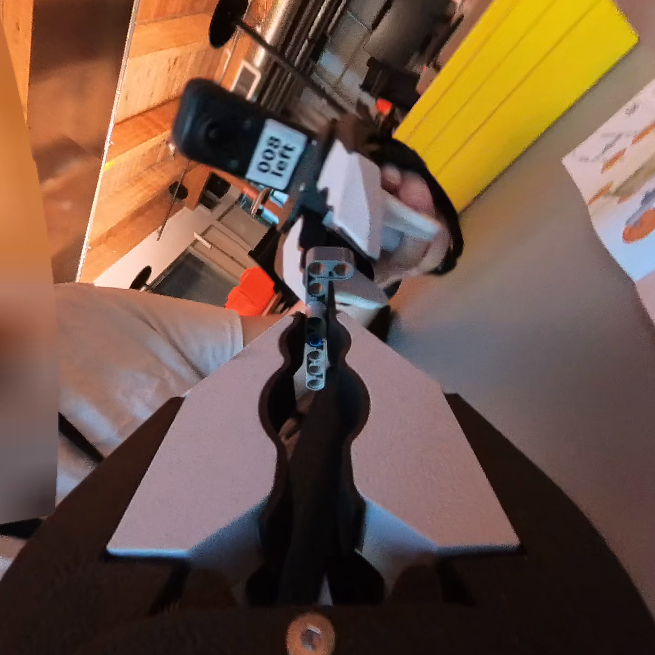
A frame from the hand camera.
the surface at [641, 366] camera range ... 16 cm
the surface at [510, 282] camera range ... 29 cm
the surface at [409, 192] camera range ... 24 cm
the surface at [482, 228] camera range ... 40 cm
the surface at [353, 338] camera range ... 12 cm
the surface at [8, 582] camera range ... 6 cm
